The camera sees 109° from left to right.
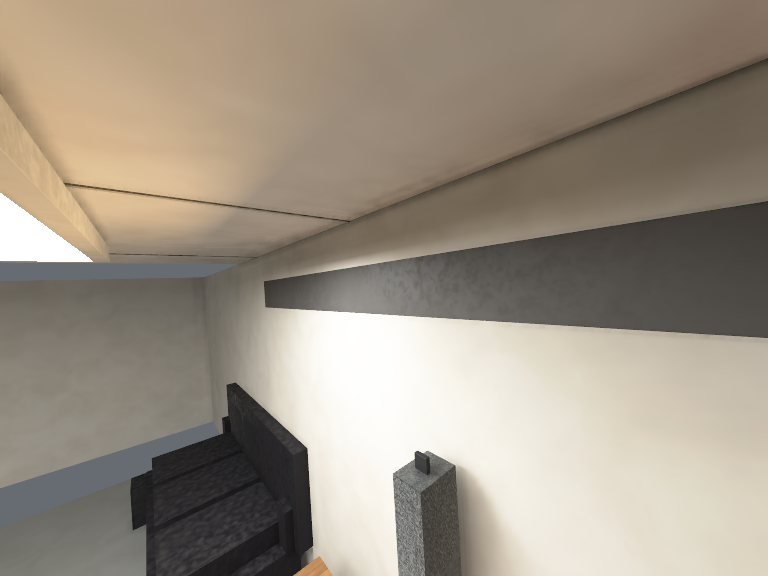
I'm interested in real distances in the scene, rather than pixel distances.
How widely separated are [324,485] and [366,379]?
109.9 centimetres

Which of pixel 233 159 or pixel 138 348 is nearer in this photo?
pixel 233 159

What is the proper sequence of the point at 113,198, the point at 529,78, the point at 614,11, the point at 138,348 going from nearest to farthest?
the point at 614,11, the point at 529,78, the point at 113,198, the point at 138,348

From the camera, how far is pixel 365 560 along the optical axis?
5.490 feet

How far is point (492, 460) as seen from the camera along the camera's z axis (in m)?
1.010

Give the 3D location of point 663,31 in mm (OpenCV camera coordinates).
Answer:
(467, -429, 460)

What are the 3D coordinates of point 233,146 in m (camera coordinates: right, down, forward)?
(-0.404, -0.380, 0.739)

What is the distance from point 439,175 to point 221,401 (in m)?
5.556

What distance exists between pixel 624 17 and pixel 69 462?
7469mm

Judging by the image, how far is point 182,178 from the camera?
0.918m

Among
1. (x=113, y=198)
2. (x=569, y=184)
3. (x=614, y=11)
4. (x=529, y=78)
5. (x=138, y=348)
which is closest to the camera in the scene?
(x=614, y=11)

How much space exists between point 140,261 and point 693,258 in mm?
3876

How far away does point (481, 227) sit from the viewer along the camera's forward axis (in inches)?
39.32

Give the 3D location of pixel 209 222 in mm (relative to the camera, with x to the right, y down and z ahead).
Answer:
(-941, -353, 1484)

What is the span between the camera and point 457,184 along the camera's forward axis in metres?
1.065

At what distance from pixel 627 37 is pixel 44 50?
0.946 m

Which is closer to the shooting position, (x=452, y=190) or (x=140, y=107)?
(x=140, y=107)

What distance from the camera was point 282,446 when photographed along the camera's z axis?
2326 millimetres

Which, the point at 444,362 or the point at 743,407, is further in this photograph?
the point at 444,362

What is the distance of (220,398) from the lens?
4977 millimetres

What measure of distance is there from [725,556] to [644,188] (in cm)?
84.2

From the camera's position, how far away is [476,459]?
41.74 inches

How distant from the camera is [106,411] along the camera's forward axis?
15.454 feet
